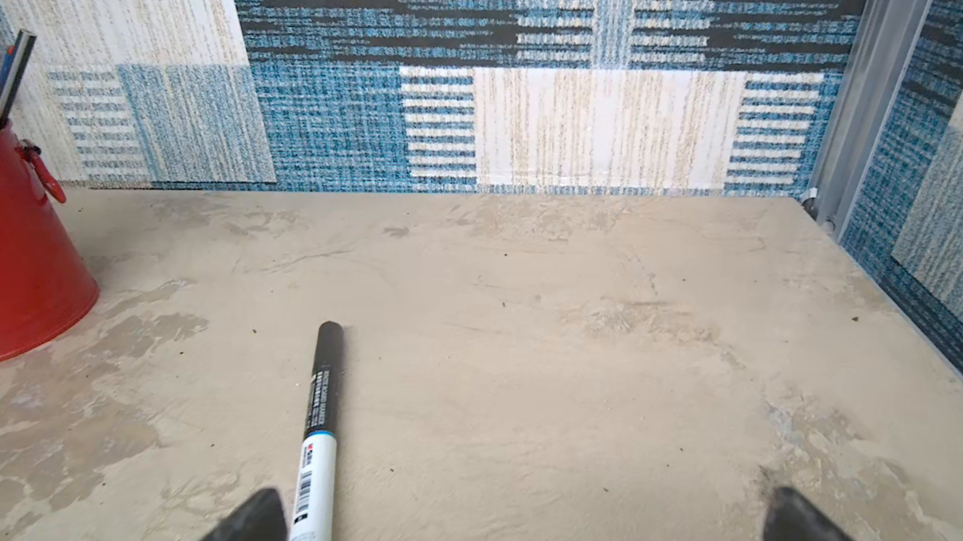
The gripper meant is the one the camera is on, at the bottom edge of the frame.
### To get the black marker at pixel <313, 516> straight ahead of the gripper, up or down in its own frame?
down

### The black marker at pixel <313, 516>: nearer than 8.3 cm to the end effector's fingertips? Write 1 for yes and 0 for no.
0

